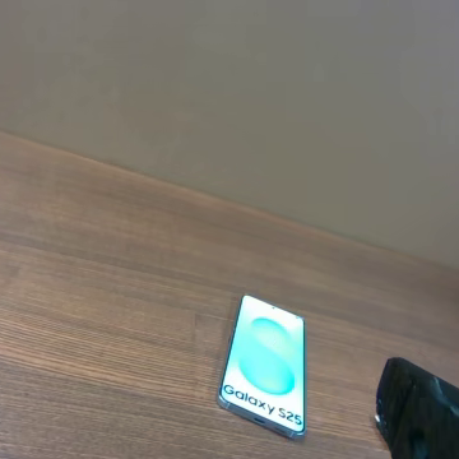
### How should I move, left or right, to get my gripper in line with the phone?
Right.

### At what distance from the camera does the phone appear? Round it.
13 inches.

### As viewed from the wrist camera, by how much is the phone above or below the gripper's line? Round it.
Down by 7 inches.

